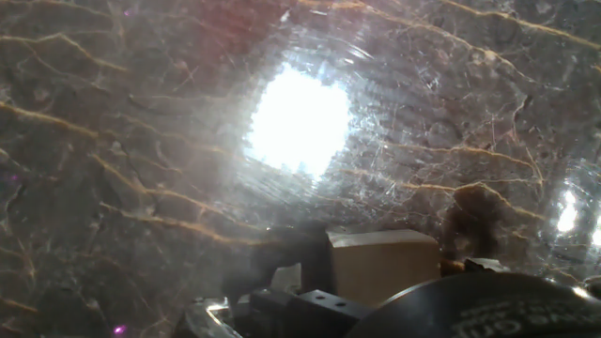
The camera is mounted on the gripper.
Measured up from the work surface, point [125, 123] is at 0 cm.
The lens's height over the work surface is 25 cm.
